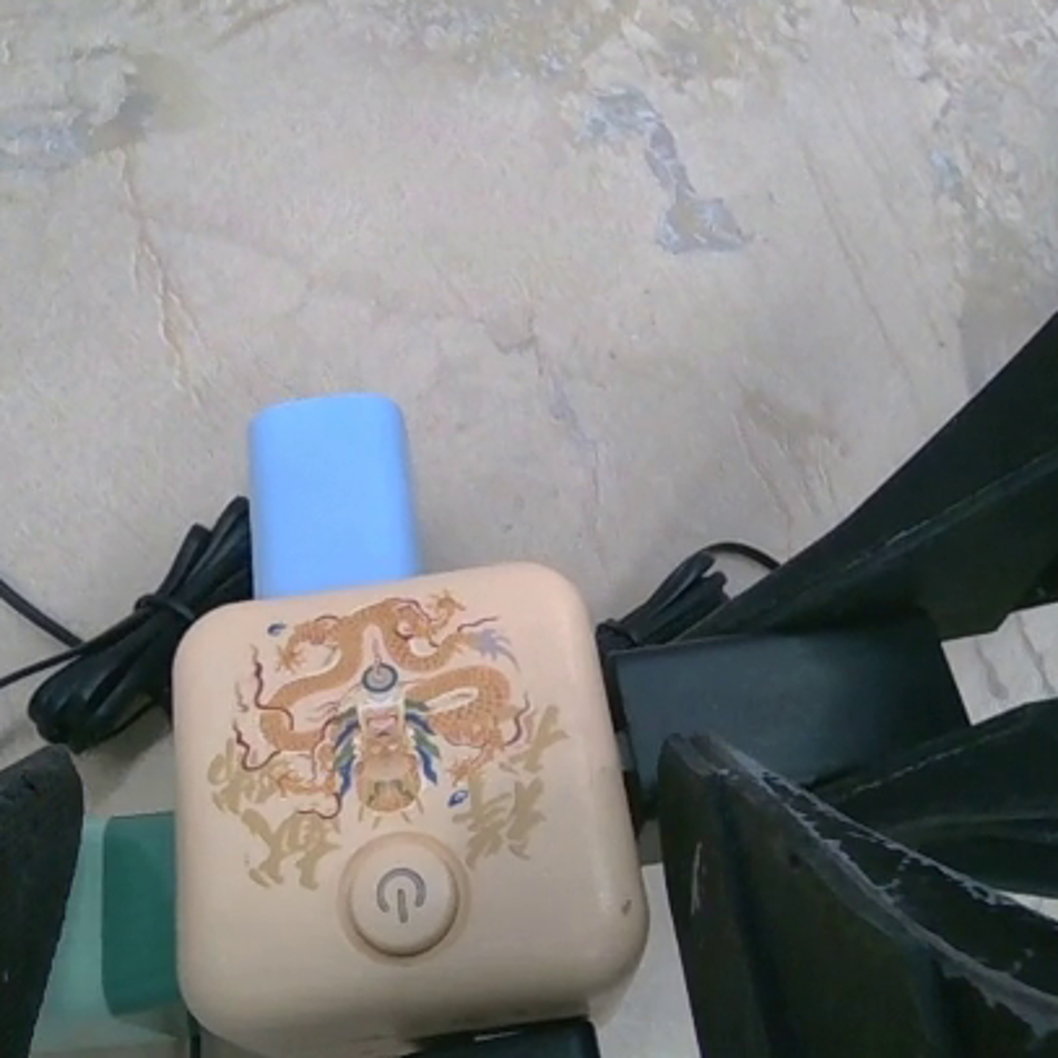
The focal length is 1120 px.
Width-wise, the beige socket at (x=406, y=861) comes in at 54 millimeters.
